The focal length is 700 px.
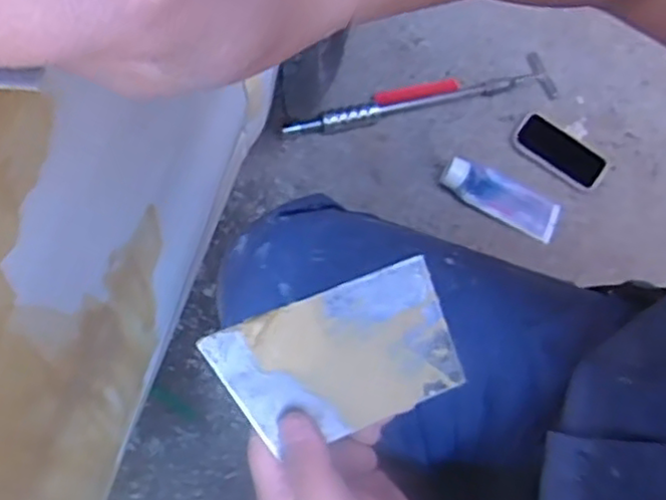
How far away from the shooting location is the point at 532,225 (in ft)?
3.653

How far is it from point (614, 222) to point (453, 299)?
27.72 inches

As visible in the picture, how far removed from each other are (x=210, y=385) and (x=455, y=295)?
1.584ft

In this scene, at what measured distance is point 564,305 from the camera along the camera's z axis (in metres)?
0.573

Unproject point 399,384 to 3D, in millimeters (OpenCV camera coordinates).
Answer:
(36, 73, 381)

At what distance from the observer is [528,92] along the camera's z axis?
3.999 feet

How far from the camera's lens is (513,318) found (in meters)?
0.542

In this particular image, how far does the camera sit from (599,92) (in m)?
1.230

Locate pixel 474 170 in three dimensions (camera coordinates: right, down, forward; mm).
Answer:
(225, -127, 1116)

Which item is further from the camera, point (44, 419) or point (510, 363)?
point (510, 363)

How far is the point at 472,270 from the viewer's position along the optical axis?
22.18 inches

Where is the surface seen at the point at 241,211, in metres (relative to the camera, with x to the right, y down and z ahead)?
(-0.140, -0.059, 1.055)

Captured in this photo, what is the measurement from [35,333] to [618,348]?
0.340 metres

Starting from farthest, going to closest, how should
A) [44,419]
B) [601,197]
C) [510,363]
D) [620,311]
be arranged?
[601,197], [620,311], [510,363], [44,419]

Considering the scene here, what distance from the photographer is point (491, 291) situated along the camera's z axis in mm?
552

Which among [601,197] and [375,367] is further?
[601,197]

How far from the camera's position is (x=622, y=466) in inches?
14.25

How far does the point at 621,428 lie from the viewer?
0.375 m

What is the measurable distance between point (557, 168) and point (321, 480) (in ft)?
3.116

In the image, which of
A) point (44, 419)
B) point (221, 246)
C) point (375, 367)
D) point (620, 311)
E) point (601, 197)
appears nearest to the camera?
point (375, 367)

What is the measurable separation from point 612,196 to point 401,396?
920mm

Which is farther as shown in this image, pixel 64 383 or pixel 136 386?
pixel 136 386

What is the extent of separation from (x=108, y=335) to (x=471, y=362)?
282 millimetres
